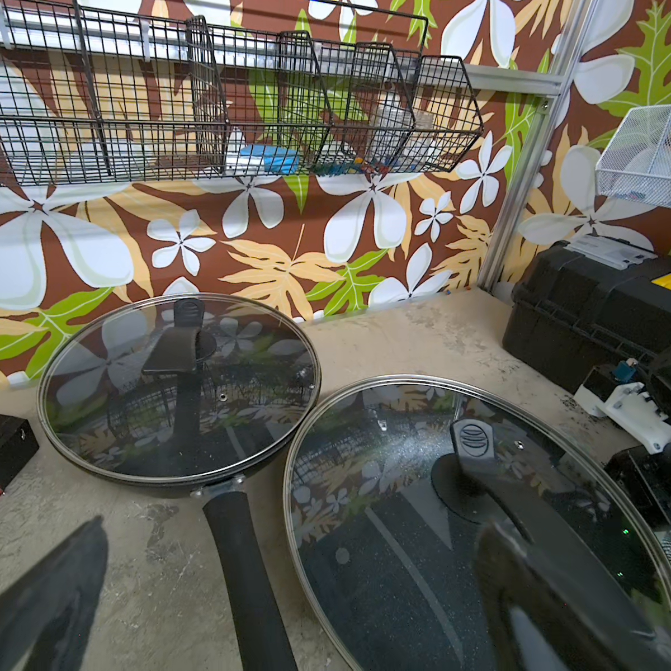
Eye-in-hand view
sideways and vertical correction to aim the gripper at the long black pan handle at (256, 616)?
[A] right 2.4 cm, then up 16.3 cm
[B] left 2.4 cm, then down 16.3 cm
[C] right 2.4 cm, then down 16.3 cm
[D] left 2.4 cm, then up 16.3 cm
[B] left 2.4 cm, then down 16.3 cm

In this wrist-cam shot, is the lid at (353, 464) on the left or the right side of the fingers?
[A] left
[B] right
[B] right

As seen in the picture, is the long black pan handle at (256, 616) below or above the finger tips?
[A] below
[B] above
[A] below

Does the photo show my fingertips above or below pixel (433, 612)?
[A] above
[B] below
[A] above

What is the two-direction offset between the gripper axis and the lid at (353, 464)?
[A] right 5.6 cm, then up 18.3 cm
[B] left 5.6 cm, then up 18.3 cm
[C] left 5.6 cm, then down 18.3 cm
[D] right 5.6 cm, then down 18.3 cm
[D] right 5.6 cm, then down 18.3 cm

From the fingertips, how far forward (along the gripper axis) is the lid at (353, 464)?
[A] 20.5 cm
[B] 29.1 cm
[A] 20.5 cm

